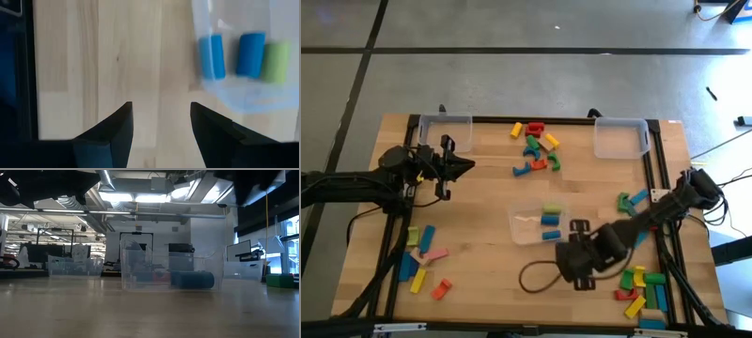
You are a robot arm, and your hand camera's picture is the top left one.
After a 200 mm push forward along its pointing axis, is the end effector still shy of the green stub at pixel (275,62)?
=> nope
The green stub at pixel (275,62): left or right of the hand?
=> right
